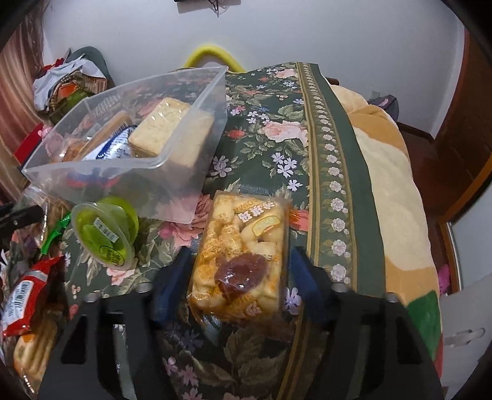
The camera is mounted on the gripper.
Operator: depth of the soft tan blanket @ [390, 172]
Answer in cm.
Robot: The depth is 16.0 cm.
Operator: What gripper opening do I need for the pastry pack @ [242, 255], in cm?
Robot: 4.6 cm
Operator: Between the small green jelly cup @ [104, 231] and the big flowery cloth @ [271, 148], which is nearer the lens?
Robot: The small green jelly cup is nearer.
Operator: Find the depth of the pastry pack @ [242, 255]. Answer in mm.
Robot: Maybe 92 mm.
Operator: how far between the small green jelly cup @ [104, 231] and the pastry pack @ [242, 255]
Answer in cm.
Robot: Straight line: 8.9 cm.
